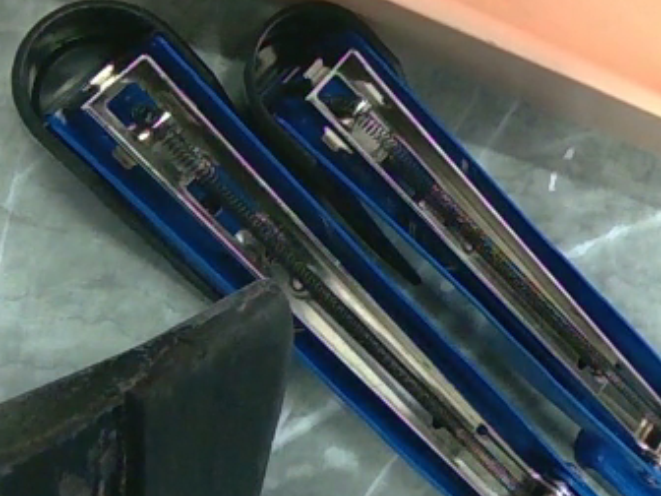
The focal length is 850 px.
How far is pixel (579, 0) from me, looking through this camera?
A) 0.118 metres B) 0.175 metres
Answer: B
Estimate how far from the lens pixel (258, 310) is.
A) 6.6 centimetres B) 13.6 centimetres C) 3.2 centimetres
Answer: B
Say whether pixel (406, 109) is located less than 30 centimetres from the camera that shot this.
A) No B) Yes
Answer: B
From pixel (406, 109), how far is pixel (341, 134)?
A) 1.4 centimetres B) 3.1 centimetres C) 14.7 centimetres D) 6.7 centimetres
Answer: A
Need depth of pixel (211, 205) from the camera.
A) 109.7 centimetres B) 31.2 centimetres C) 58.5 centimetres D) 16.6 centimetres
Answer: D
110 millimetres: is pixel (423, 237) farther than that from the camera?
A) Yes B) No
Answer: A
